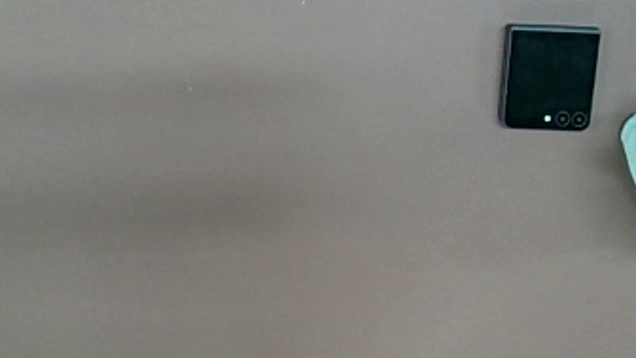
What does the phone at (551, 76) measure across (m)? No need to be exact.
0.08
